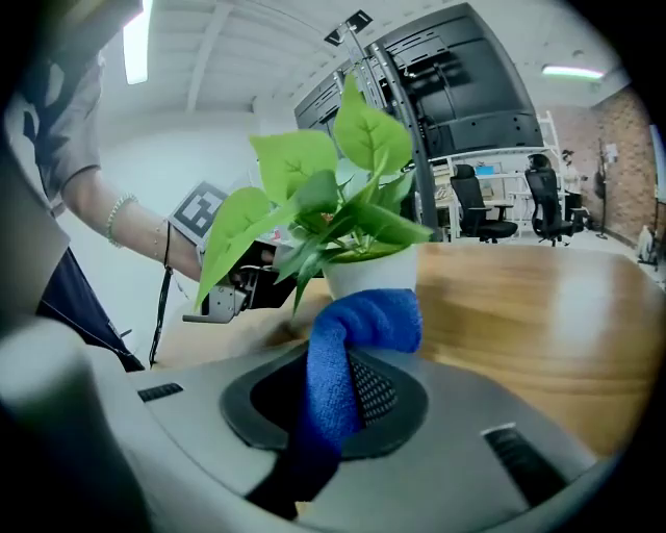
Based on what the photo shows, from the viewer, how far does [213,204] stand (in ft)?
0.45

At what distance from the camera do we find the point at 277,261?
0.16 meters

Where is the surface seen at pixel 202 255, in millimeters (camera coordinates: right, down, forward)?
(-125, -10, 129)

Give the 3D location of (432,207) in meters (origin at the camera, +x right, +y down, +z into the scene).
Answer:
(0.334, -0.192, 0.446)

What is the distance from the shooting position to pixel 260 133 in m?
1.57

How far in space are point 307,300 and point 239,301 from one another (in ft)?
0.39

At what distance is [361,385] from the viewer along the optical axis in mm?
73

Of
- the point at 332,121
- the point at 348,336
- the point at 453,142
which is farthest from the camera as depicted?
the point at 332,121

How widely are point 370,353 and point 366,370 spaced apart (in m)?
0.01

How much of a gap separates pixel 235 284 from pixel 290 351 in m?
0.12

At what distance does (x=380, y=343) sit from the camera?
3.91 inches

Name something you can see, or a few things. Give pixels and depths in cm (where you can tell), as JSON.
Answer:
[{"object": "flower pot", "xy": [370, 278]}, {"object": "blue cloth", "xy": [366, 318], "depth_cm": 10.2}]

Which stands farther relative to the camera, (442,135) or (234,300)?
(442,135)

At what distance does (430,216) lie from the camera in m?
0.46

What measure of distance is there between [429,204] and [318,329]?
54.0 centimetres

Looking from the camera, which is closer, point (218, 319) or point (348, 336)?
point (348, 336)

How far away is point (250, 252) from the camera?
164 millimetres

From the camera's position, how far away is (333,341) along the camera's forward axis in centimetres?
8.7
